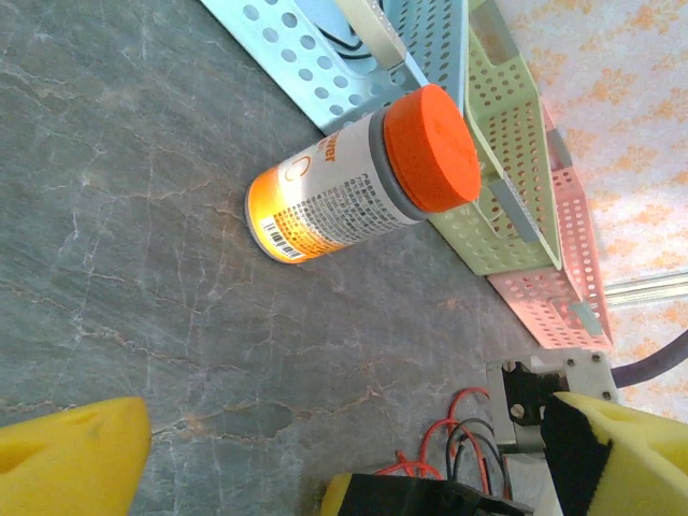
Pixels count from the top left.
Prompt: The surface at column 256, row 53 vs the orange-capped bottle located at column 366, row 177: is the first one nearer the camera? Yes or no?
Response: no

